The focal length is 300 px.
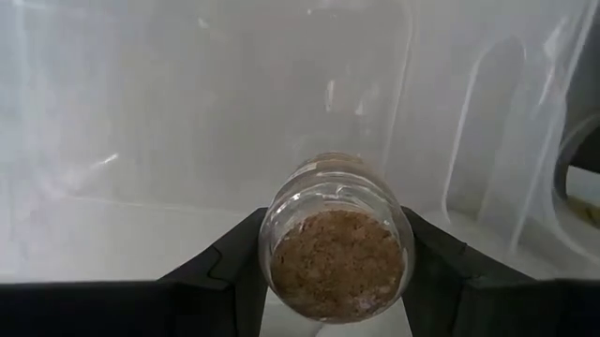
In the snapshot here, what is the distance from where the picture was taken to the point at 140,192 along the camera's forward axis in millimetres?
160

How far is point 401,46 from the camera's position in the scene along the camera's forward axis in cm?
14.3

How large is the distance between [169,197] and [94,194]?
4.0 cm

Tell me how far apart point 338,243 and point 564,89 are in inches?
6.06

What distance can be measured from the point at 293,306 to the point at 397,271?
27 millimetres

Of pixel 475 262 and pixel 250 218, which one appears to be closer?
pixel 475 262

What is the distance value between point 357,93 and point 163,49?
9.4 cm

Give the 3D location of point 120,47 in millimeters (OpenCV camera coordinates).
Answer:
(-85, -58, 140)

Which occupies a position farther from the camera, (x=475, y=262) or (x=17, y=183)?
(x=17, y=183)

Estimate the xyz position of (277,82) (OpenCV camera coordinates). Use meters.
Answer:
(-0.012, -0.043, 0.146)

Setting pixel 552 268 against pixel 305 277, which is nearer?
pixel 305 277

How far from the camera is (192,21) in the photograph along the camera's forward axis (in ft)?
0.452

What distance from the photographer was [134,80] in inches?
5.68

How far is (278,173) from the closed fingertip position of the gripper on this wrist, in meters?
0.056

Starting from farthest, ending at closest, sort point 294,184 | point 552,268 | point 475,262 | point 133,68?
point 552,268, point 133,68, point 294,184, point 475,262

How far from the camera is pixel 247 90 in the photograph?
0.481 ft

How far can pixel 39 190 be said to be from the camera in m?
0.159

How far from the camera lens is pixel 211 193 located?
161mm

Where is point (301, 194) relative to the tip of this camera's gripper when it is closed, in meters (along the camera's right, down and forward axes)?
(-0.010, -0.013, -0.029)

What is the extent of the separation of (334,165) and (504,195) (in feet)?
0.407

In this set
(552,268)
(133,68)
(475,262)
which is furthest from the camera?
(552,268)

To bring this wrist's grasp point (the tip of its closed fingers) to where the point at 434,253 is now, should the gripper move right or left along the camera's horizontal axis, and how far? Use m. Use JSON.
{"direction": "right", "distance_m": 0.021}

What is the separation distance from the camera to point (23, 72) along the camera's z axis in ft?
0.467

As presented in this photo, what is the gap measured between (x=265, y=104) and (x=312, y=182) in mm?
77

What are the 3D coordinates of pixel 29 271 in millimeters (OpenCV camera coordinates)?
(-156, 58, 172)

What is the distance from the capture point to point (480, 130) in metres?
0.154

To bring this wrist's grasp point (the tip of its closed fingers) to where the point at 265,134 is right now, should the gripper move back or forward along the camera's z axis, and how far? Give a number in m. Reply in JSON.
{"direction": "forward", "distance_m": 0.043}
